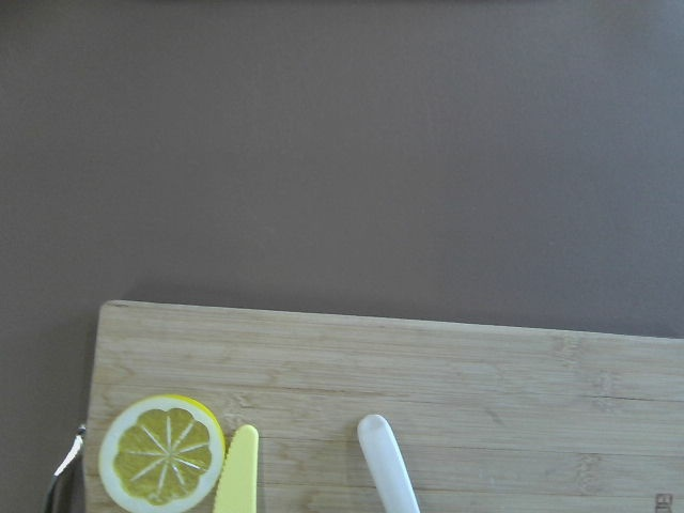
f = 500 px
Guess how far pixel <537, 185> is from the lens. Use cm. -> 29.0
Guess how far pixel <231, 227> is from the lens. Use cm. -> 27.0
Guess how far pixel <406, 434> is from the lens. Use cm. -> 25.7
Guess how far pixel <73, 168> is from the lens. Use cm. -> 26.3
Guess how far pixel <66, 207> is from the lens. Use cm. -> 26.2
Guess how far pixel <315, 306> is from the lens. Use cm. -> 27.2
